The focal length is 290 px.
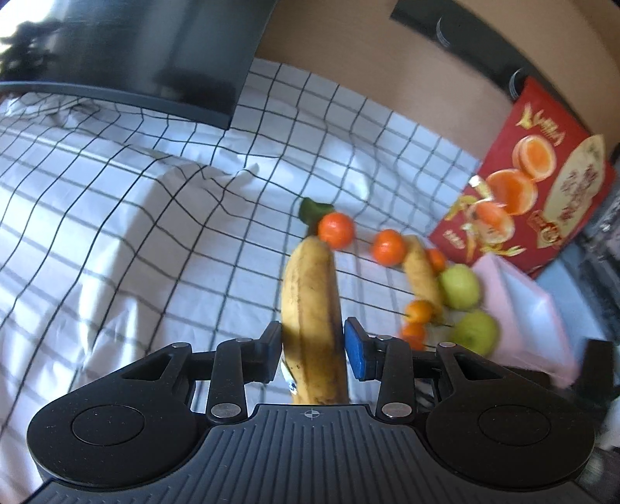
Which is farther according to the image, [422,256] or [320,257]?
[422,256]

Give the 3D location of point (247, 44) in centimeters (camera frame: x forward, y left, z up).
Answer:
(23.9, 6.5, 22.0)

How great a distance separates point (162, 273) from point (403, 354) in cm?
22.4

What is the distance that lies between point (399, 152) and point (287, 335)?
410mm

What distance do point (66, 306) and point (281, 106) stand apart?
357 mm

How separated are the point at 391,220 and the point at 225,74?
0.32 meters

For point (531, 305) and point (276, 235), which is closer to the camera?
point (276, 235)

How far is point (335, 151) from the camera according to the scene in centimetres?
39.7

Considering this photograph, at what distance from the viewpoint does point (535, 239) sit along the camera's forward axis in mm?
390

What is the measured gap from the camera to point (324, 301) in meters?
0.14

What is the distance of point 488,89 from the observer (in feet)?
1.16

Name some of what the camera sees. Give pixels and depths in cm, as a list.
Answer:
- large banana (312, 302): 13.6 cm
- red carton (531, 182): 34.8 cm
- dark monitor (128, 50): 22.6 cm
- shallow pink box (527, 306): 44.1 cm

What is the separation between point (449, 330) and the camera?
1.109 feet

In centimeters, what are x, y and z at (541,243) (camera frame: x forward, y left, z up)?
(39.0, -40.4, 2.3)

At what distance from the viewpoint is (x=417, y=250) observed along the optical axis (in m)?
0.37

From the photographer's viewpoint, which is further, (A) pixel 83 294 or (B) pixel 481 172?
(B) pixel 481 172

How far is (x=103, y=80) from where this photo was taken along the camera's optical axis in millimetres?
243

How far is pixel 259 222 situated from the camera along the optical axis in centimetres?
34.5
